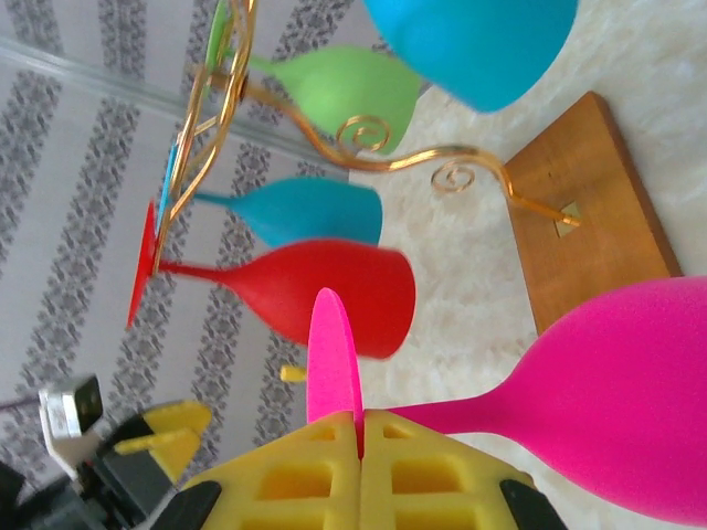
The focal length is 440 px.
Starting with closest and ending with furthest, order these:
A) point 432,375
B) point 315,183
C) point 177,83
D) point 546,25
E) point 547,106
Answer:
point 546,25, point 315,183, point 547,106, point 432,375, point 177,83

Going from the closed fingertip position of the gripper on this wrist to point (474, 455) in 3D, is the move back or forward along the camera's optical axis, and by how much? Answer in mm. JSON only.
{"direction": "back", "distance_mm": 22}

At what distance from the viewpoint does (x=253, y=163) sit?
0.948 metres

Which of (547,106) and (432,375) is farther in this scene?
(432,375)

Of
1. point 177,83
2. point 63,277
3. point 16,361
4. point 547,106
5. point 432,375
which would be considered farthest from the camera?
point 177,83

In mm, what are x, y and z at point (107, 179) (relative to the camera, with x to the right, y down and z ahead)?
(-464, -170, 813)

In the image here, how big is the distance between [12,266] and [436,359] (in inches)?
28.04

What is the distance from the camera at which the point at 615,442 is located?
11.7cm

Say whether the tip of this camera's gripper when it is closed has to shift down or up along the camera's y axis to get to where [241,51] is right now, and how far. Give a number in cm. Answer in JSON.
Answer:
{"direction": "up", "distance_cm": 16.2}

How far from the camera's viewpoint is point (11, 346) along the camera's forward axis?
70.6cm

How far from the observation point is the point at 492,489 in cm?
6.2

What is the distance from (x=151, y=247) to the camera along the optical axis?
0.236 metres

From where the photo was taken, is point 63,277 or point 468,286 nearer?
point 468,286

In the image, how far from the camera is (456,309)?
1.747 feet

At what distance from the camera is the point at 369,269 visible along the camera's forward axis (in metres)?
0.280

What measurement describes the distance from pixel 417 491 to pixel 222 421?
33.09 inches

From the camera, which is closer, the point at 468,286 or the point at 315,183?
the point at 315,183

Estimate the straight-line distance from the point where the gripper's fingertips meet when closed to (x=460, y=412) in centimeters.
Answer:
4.3

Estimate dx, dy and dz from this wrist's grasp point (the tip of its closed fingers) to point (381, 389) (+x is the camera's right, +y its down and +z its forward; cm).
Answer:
(4.1, 14.5, 56.1)

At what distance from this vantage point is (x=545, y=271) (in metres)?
0.396

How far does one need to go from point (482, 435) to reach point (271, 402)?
53.0 cm

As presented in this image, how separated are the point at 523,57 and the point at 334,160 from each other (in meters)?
0.142

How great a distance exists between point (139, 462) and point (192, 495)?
0.334 meters

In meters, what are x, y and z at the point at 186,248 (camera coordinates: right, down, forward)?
(-0.331, -0.041, 0.856)

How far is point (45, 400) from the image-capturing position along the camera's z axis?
346 millimetres

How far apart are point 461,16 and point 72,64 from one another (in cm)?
86.5

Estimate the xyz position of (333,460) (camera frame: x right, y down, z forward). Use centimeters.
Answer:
(-0.3, 3.1, 7.0)
